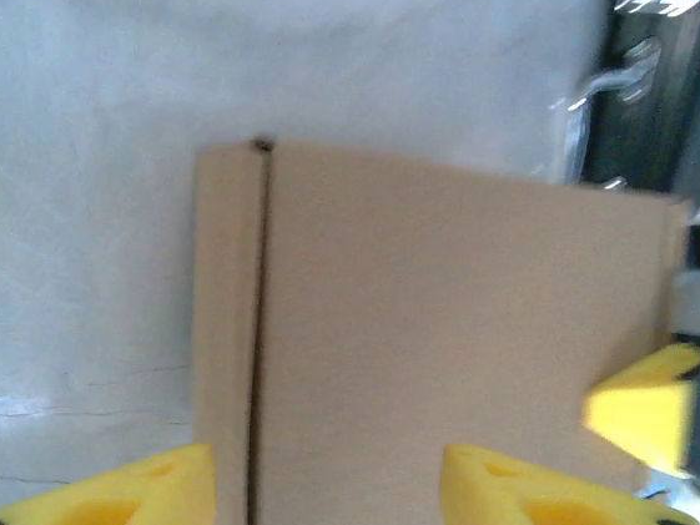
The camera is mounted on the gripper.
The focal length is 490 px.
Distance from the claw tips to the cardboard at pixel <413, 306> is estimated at 2.5 in.
